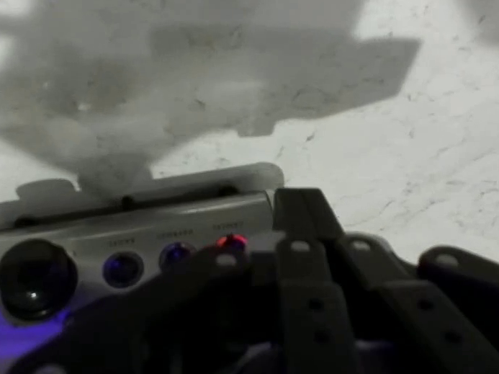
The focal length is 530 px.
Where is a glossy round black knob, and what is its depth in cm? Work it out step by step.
Position in the image: (35, 281)
Endpoints: (18, 244), (54, 315)
Size in pixels = √((54 − 18)² + (315 − 244)²) = 80 px
Actual size ≈ 3.0 cm
Distance = focal length × actual size / size in pixels = 530 × 3.0 / 80 = 19.9 cm
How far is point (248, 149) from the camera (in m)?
0.248
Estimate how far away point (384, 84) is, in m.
0.228
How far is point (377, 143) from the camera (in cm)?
26.0
